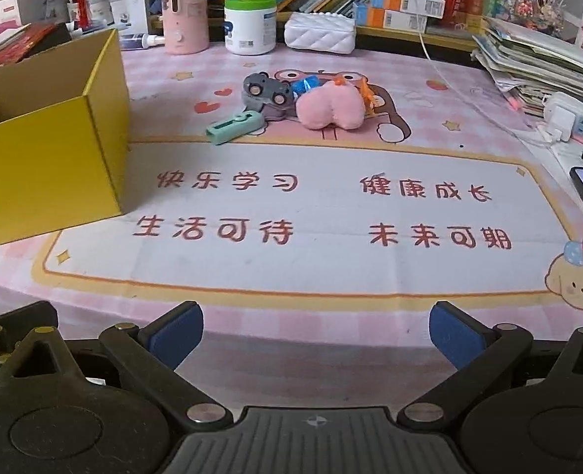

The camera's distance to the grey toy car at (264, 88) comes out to 397 mm.
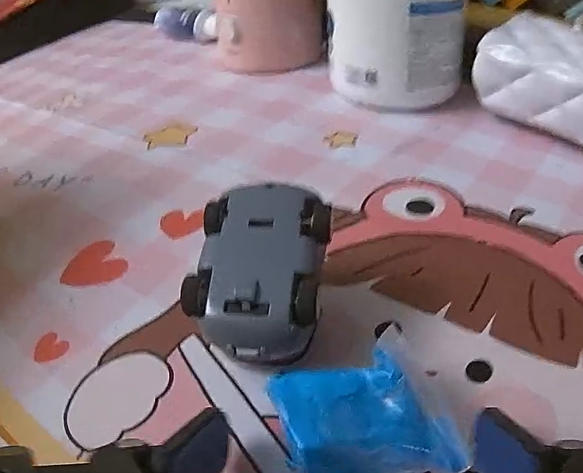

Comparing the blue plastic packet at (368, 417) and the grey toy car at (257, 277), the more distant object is the grey toy car.
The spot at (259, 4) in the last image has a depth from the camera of 391 mm.
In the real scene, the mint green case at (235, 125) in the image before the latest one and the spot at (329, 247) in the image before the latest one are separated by 184 mm, point to point.
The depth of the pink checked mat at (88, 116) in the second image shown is 395 mm.
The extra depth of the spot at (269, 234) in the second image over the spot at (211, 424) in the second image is 58 mm.
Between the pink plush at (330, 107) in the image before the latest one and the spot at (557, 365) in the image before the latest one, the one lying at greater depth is the pink plush at (330, 107) in the image before the latest one.
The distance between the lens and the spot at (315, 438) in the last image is 145 mm.
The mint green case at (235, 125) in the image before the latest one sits 390 mm from the camera.
